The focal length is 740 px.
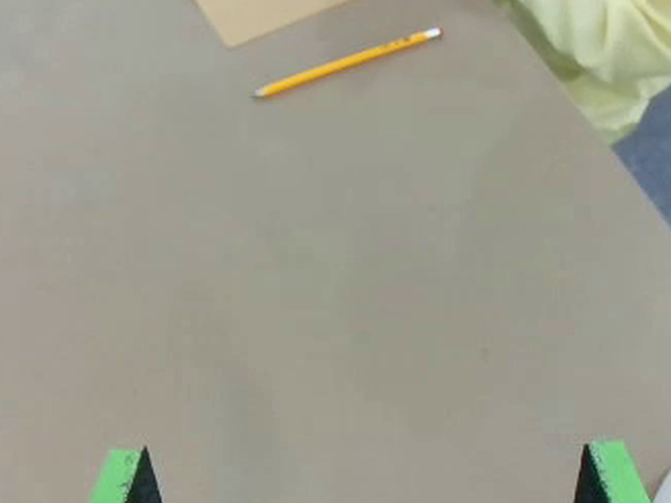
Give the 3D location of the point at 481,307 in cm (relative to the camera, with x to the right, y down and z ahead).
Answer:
(10.8, 4.2, 54.2)

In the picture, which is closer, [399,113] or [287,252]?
[287,252]

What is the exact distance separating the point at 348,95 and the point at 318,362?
0.753 feet

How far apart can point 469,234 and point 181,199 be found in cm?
22.3

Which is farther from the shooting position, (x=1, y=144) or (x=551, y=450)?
(x=1, y=144)

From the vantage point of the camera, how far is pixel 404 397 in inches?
20.11

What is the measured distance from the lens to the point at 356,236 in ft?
1.829

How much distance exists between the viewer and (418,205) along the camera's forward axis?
0.573 metres

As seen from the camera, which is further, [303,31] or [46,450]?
[303,31]

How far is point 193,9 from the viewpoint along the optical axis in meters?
0.636

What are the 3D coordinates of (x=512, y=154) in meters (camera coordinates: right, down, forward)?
(0.146, -0.081, 0.601)

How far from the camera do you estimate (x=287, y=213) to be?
0.560 m

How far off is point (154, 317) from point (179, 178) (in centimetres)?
11.3

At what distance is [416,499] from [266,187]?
25.7cm

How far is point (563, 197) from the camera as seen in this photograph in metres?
0.589

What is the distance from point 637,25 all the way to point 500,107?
15.1cm

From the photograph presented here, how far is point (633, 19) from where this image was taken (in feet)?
1.984

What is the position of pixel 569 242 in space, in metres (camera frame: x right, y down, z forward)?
(0.186, -0.007, 0.571)

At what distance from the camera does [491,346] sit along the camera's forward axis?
531mm

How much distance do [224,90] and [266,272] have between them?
166mm

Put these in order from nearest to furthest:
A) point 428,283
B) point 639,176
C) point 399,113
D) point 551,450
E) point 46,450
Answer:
point 46,450 < point 551,450 < point 428,283 < point 399,113 < point 639,176

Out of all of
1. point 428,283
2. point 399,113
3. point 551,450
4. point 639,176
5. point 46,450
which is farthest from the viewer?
point 639,176

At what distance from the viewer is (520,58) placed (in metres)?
0.644
